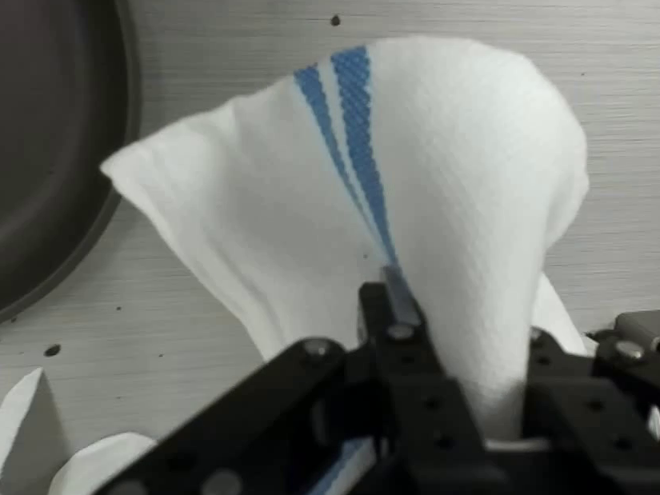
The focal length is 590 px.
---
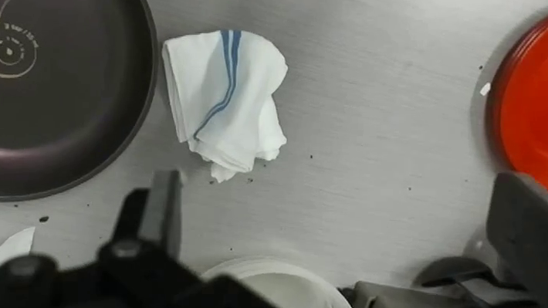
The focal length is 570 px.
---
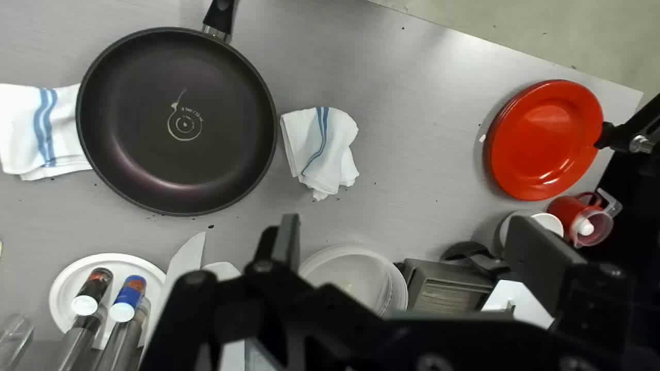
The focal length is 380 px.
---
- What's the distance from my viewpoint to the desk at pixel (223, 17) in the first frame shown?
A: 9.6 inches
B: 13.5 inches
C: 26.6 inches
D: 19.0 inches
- B
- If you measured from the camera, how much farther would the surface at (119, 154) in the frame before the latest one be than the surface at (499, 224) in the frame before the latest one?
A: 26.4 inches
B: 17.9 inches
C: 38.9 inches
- B
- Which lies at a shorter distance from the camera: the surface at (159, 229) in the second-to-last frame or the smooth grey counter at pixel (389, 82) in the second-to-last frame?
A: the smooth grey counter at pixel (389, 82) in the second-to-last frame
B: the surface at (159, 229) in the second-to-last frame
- B
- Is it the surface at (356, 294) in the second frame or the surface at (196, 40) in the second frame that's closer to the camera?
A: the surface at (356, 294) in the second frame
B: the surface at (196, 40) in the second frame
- B
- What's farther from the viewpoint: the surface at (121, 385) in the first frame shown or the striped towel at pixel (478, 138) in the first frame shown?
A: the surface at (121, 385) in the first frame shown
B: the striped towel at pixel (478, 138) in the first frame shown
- A
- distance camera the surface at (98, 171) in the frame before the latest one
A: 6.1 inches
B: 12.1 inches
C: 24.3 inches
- C
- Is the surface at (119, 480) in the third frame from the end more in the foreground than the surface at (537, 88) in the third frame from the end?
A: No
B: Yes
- B
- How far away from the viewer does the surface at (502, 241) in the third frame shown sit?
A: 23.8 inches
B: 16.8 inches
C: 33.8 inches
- C
